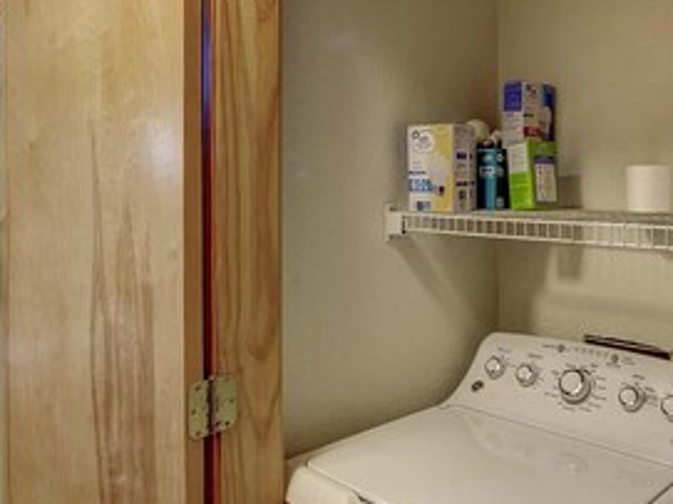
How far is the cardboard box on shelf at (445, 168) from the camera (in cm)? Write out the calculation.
Edges: (441, 122), (441, 213)
Real size ≈ 18.9 cm
Size in the image = 213 - 122 = 91 px
Focal length ≈ 690 px
Distance = focal length * real size / size in the image = 690 * 18.9 / 91 = 143.3 cm
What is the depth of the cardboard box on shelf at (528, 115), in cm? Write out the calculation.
Edges: (519, 79), (519, 141)
Real size ≈ 13.4 cm
Size in the image = 141 - 79 = 62 px
Distance = focal length * real size / size in the image = 690 * 13.4 / 62 = 149.1 cm
